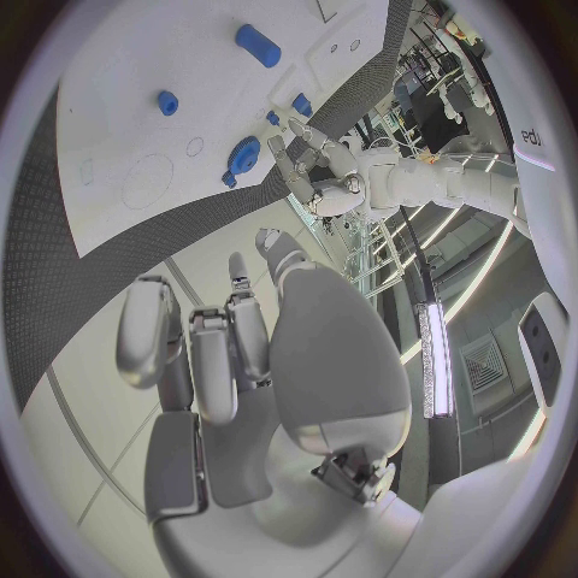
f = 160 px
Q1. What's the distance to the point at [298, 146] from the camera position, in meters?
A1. 0.369 m

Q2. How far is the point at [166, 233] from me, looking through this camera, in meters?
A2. 0.238 m

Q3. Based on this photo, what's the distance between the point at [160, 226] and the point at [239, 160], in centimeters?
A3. 15.3 cm

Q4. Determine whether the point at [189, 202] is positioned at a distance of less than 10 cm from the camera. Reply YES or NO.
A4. NO

